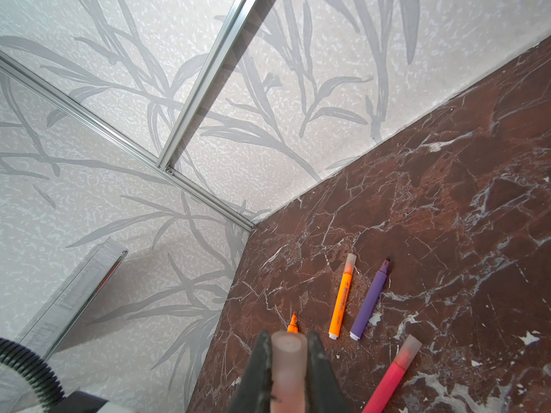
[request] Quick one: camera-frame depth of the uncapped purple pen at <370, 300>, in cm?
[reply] Around 33.2 cm.
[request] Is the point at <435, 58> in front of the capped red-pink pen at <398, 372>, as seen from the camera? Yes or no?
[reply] No.
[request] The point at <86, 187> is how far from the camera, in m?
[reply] Around 0.707 m.
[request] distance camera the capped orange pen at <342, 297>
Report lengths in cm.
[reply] Around 37.5 cm.
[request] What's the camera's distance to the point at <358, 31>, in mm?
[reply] Around 434 mm.
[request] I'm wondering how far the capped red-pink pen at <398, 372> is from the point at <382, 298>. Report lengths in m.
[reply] Around 0.090 m.
